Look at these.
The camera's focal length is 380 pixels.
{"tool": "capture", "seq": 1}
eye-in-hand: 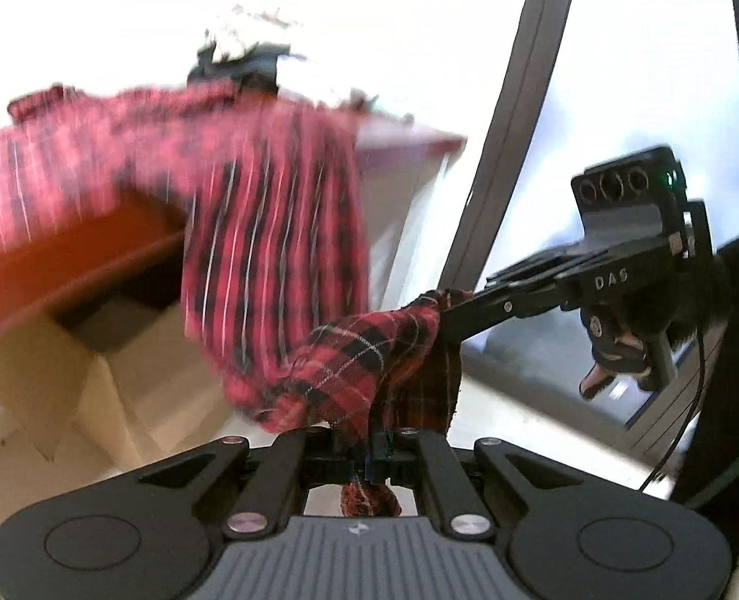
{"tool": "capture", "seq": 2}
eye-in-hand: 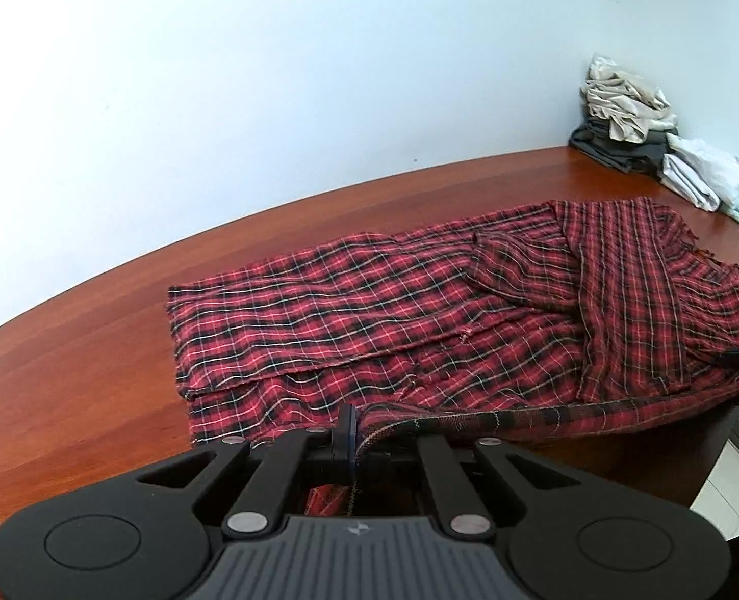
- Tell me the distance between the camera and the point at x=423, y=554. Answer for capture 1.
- Roughly 5.1 centimetres.
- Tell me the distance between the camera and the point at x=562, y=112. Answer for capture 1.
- 77.7 centimetres.
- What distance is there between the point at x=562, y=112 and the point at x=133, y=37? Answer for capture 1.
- About 103.5 centimetres.
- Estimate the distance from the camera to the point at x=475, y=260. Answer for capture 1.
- 103.1 centimetres or so.
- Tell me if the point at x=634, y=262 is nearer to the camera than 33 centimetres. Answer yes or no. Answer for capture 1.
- yes
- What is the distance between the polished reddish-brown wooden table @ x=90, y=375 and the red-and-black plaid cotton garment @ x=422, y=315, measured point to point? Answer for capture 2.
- Roughly 38.2 centimetres.
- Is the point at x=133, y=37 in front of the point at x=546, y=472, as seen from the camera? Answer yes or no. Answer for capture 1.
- no
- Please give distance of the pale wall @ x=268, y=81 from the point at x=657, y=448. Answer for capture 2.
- Roughly 68.2 centimetres in a straight line.
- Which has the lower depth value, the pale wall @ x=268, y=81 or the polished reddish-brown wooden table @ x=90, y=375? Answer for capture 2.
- I'd say the polished reddish-brown wooden table.
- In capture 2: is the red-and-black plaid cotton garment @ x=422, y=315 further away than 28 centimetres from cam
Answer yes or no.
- yes
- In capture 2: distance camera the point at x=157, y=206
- That's 53.5 centimetres.
